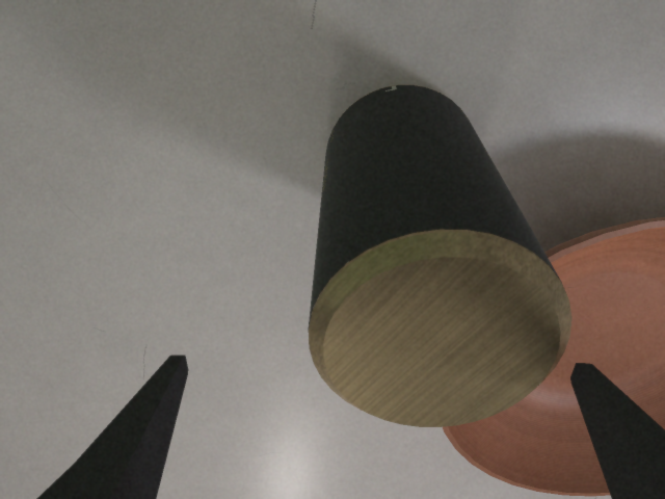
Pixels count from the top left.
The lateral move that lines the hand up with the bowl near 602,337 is thirteen centimetres right.
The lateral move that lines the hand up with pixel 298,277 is three centimetres left.
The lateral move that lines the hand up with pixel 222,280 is seven centimetres left.
